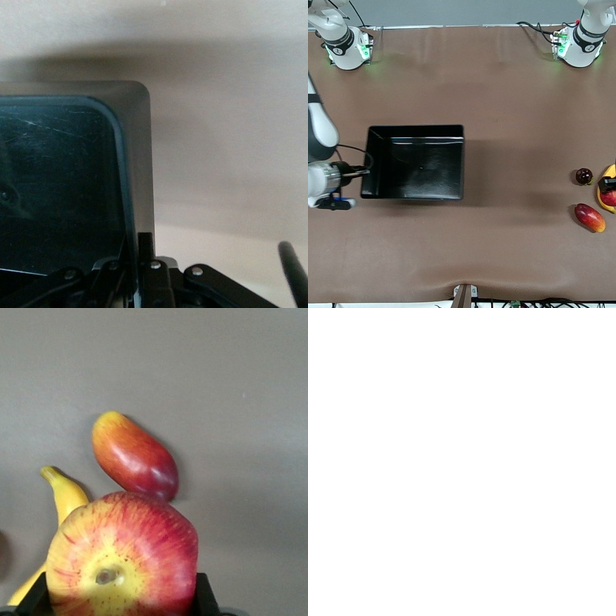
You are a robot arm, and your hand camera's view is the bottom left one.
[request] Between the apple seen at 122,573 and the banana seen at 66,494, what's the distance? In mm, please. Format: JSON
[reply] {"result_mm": 263}
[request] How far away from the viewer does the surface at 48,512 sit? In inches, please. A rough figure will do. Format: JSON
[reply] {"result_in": 16}
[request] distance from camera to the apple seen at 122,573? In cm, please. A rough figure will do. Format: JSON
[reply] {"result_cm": 12}
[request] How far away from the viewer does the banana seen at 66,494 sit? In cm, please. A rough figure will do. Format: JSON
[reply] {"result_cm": 37}
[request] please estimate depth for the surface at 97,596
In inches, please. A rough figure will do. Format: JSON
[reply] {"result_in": 5}
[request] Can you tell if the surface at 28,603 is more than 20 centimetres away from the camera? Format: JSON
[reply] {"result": false}
